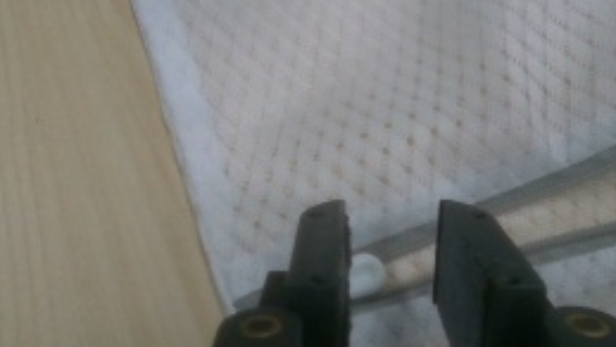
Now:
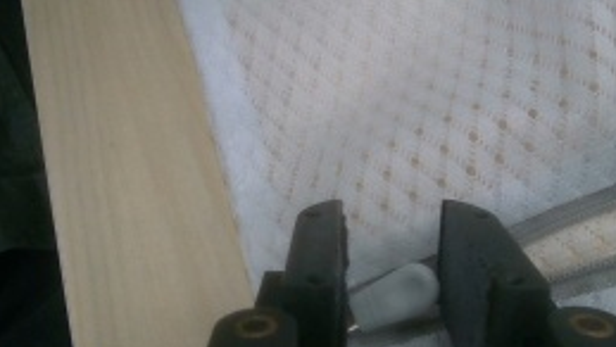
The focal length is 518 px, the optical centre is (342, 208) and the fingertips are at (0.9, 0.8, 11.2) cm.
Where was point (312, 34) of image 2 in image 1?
[265, 42]
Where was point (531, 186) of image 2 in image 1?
[458, 184]
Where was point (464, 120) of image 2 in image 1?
[403, 127]
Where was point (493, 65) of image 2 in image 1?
[425, 81]
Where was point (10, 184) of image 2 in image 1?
out of view
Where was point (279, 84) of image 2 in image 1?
[234, 86]
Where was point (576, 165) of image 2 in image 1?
[494, 167]
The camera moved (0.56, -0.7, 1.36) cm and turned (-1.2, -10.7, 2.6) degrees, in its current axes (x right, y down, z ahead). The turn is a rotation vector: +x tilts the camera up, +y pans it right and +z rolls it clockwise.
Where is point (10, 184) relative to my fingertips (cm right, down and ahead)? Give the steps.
Same point in image 1: out of view, so can't triangulate
Depth by eye ≈ 21.2 cm
Right of the camera = (x - centre x) × depth / focal length = (10 - 342) × 21.2 / 518 = -13.6 cm
Down from the camera = (y - centre y) × depth / focal length = (184 - 208) × 21.2 / 518 = -1.0 cm
Offset = (right, down, depth) - fingertips = (-13.6, -1.0, 21.2) - (0.9, 0.8, 11.2) = (-14.5, -1.8, 10.0) cm
Would the fingertips close on that exact spot? no
